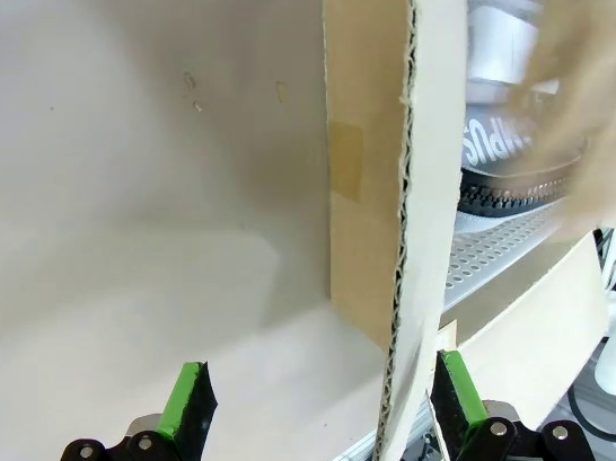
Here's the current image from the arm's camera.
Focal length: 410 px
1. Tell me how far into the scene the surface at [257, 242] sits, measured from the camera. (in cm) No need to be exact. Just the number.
26
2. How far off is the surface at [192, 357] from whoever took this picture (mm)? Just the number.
259
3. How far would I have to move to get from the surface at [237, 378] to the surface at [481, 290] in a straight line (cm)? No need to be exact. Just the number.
21
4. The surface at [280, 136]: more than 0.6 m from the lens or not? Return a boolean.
false
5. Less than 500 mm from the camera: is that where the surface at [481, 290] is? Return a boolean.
true
